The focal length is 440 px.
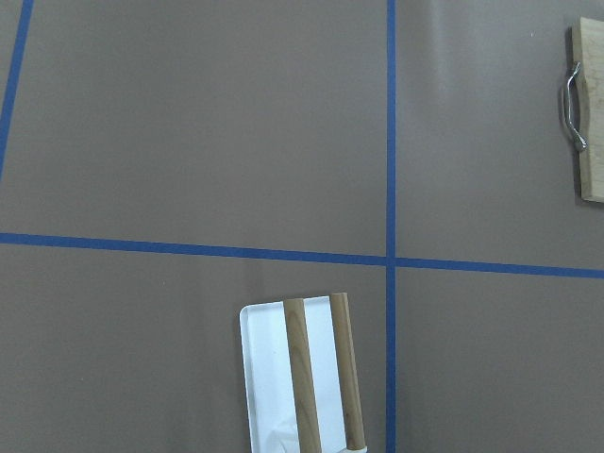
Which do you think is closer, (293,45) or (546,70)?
(293,45)

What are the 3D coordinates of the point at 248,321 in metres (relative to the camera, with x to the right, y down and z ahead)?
(-0.053, 0.091, 0.431)

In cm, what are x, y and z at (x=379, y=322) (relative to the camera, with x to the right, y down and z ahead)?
(8.0, 9.7, 45.6)

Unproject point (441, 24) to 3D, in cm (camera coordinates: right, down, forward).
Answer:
(16.9, -25.1, 53.6)

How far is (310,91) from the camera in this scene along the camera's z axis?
0.490m

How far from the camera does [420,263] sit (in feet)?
1.558

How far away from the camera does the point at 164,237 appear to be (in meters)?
0.435

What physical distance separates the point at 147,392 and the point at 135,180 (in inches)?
8.02

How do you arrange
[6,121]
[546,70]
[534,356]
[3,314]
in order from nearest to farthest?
[3,314] → [6,121] → [534,356] → [546,70]

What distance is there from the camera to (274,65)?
1.603 ft

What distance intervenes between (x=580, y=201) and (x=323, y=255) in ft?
1.057

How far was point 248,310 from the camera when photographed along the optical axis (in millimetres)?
433

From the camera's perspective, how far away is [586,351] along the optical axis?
48.8 cm

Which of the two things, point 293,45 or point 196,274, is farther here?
point 293,45

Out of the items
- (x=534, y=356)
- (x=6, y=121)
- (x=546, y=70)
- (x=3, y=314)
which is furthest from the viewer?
(x=546, y=70)

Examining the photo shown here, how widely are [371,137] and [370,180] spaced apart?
5.1 cm

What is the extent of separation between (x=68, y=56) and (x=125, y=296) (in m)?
0.256

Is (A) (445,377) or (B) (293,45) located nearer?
(A) (445,377)

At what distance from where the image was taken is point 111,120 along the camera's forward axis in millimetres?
447

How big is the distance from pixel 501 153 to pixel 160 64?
0.397 m

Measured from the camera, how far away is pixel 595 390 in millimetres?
481

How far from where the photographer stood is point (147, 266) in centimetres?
42.7

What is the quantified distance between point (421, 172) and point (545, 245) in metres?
0.168
